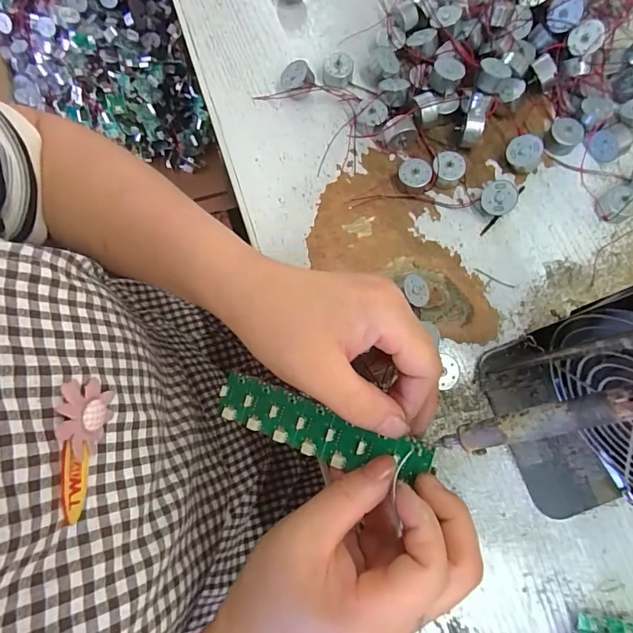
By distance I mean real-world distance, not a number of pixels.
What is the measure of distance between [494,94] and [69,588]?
15.40 inches

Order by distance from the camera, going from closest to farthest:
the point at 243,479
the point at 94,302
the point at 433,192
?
the point at 94,302 < the point at 433,192 < the point at 243,479

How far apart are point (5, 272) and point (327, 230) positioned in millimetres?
192

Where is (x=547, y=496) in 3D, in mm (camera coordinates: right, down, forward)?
(145, 113, 257)

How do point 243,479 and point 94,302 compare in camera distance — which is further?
point 243,479

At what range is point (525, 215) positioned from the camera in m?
0.301

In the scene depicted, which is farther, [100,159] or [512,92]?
[512,92]

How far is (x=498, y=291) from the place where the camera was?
28.9cm

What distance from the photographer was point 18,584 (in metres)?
0.168

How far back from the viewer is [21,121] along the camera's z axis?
25.3cm

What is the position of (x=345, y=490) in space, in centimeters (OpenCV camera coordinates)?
(1.4, 8.5, 20.2)

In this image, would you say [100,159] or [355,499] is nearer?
[355,499]

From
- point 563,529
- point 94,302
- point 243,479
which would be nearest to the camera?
point 94,302

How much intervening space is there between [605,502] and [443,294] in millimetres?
162

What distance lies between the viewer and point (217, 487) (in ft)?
1.017

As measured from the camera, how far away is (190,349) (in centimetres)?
41.8

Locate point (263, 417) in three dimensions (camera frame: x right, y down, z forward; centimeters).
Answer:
(-3.3, 6.3, 25.6)

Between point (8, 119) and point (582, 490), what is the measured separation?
41.7 centimetres

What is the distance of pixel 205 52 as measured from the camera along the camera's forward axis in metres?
0.335

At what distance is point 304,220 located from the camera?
302 mm

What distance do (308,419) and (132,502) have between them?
10.2 centimetres

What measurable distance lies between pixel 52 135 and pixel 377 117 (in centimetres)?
22.3

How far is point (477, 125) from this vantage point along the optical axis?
29.3 cm
